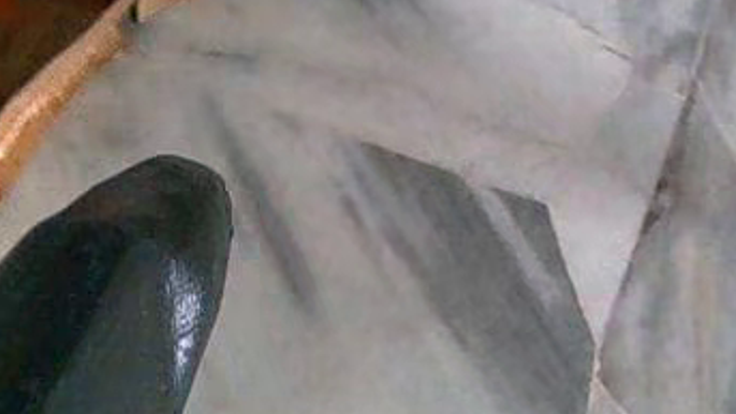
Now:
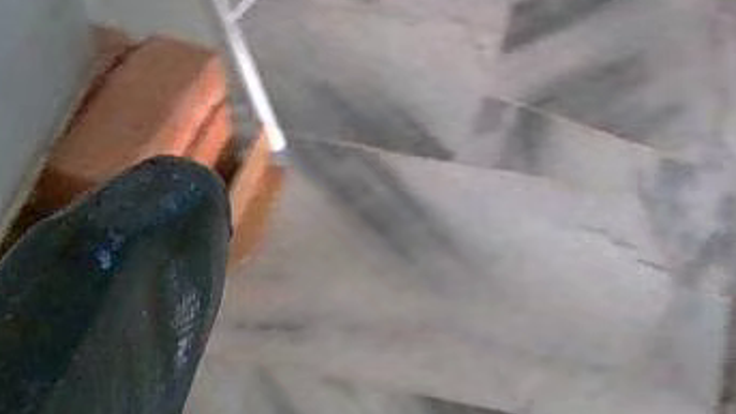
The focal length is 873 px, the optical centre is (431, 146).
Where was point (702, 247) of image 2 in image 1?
[667, 43]
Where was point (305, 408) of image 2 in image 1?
[248, 138]
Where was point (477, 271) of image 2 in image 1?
[438, 31]
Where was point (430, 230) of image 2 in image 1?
out of view
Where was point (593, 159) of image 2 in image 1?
out of view
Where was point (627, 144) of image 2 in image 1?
out of view
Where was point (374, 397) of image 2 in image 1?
[318, 138]
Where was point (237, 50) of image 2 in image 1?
out of view
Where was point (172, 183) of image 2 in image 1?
on the gripper
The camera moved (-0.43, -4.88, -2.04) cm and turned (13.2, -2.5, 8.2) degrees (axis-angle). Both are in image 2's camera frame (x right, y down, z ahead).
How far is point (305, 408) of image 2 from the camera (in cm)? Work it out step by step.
Match in image 1: (248, 138)
Lens distortion: small
Corrected for the turn = (248, 138) rotated by (-13.2, 2.5, -8.2) degrees = (298, 365)
Parallax in y = 365 - 408 = -43 px
Pixels from centre = 365 - 146 = 219 px
Depth = (focal length * move down - pixels from centre * move ahead) / parallax = (873 * (-4.88) - 219 * (-2.04)) / (-43) = (-4260.24 - (-446.76)) / (-43) = -3813.48 / (-43) = 88.7 cm
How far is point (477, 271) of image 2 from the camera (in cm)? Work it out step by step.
Match in image 1: (438, 31)
Lens distortion: small
Corrected for the turn = (438, 31) rotated by (-13.2, 2.5, -8.2) degrees = (474, 230)
Parallax in y = 230 - 271 = -41 px
Pixels from centre = 230 - 146 = 84 px
Depth = (focal length * move down - pixels from centre * move ahead) / parallax = (873 * (-4.88) - 84 * (-2.04)) / (-41) = (-4260.24 - (-171.36)) / (-41) = -4088.88 / (-41) = 99.7 cm
